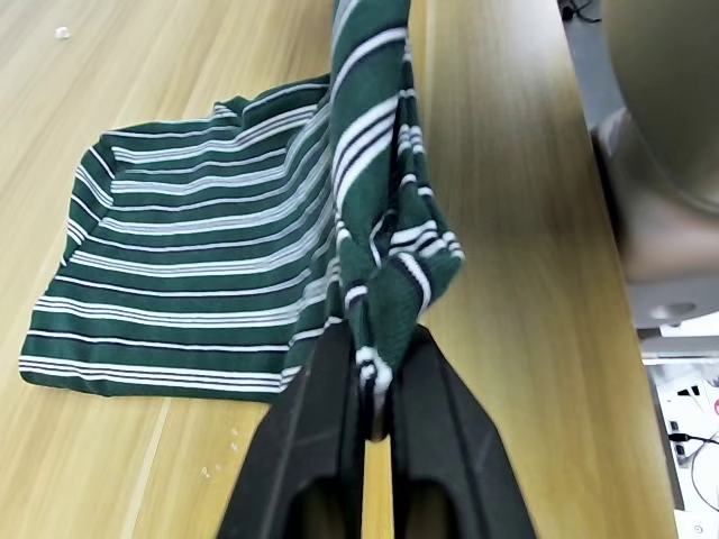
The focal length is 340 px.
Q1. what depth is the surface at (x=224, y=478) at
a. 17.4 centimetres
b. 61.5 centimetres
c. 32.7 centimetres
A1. a

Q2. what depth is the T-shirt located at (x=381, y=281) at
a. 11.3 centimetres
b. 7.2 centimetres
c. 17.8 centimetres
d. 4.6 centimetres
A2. b

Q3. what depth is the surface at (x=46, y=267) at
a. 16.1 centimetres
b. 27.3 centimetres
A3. b

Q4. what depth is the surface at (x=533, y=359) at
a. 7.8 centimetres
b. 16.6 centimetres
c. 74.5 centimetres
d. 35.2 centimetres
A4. b

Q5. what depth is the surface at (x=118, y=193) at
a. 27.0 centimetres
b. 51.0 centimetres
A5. a

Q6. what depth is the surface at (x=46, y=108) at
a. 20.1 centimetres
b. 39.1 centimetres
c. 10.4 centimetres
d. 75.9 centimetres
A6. b

